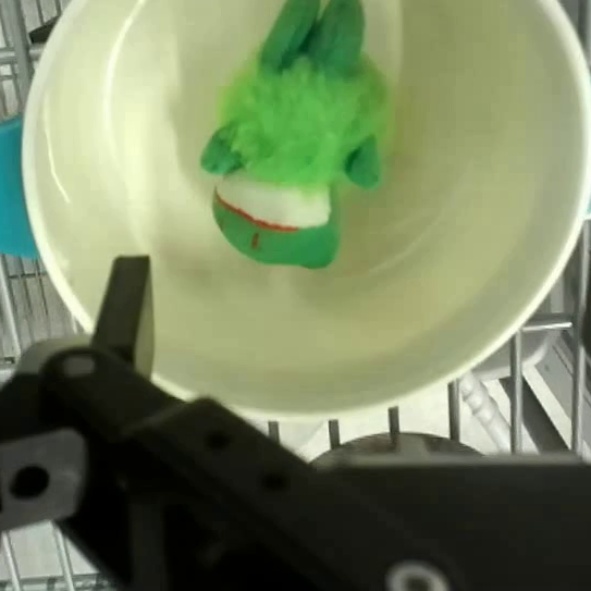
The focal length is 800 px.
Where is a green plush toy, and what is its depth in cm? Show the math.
Position in the image: (304, 110)
Endpoints: (236, 248), (363, 33)
Size in the image = sqrt((363 - 236)**2 + (248 - 33)**2) = 250 px
Actual size ~ 6.5 cm
Distance from the camera = focal length * actual size / size in the image = 800 * 6.5 / 250 = 20.8 cm
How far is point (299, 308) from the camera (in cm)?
22.4
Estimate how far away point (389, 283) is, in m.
0.223
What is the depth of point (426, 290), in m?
0.214
